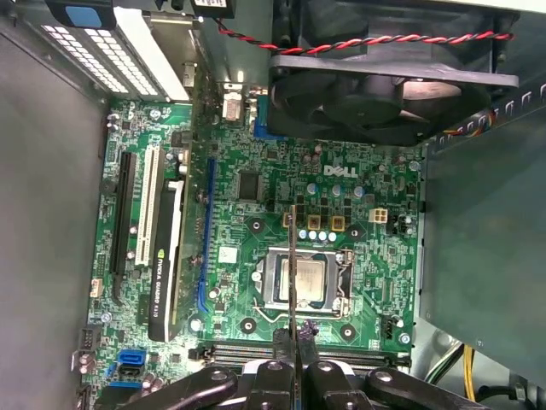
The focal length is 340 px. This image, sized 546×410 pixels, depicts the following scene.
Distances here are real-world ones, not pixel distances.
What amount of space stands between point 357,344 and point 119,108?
0.256 meters

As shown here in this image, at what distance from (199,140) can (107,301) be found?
0.143 m

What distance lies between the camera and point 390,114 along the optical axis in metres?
0.164

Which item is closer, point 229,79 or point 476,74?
point 476,74

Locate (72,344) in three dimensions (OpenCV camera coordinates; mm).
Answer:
(-140, 95, 236)

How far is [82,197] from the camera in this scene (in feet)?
0.779

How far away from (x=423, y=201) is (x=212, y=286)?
7.03 inches

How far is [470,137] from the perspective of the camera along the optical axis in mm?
215

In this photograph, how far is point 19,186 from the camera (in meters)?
0.177

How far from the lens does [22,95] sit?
0.175 meters

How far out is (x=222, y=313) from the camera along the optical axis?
25.2cm

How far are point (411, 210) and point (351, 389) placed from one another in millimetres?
197

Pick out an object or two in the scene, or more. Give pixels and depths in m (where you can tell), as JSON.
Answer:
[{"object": "stick", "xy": [293, 256]}, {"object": "shiny metal-capped processor", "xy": [302, 282], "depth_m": 0.249}, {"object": "green circuit board", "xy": [231, 223], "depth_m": 0.257}, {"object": "big black fan", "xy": [384, 77]}]

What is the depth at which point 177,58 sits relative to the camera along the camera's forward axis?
0.619 feet

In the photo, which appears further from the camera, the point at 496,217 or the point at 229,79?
the point at 229,79

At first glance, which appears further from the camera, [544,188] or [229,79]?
[229,79]

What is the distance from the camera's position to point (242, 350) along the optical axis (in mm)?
250

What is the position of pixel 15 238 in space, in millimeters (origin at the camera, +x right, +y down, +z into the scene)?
(-136, 15, 177)
